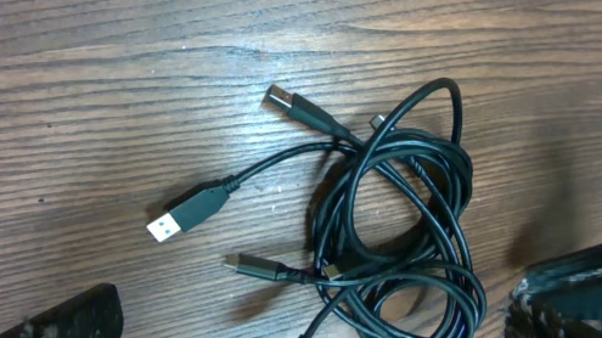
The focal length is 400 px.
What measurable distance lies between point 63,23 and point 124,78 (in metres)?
0.036

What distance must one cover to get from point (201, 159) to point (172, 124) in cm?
2.3

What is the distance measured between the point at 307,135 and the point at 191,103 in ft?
0.206

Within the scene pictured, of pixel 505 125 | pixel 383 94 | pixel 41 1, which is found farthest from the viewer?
pixel 505 125

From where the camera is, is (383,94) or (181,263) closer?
(181,263)

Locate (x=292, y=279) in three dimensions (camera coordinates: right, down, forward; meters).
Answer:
(-0.004, 0.056, 0.201)

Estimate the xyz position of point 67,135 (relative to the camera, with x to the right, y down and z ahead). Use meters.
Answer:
(-0.111, -0.016, 0.192)

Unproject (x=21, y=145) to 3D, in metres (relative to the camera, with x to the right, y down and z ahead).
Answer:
(-0.129, -0.011, 0.188)

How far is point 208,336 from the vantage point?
8.28 inches

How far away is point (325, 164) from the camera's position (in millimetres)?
223

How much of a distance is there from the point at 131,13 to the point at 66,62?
0.127 feet

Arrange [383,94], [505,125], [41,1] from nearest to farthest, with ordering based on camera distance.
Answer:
[41,1] < [383,94] < [505,125]

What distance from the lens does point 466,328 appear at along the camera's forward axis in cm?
20.7

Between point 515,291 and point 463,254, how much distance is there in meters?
0.072

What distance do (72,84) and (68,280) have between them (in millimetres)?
94

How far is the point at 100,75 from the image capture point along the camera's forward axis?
195 mm

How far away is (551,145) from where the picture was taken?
0.855 feet

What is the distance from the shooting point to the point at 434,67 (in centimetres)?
23.8

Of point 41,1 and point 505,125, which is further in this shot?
point 505,125

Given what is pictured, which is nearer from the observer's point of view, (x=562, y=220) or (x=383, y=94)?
(x=383, y=94)

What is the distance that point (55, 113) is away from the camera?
0.191 metres

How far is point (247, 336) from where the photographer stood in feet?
0.706

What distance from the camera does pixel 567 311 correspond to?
0.499ft
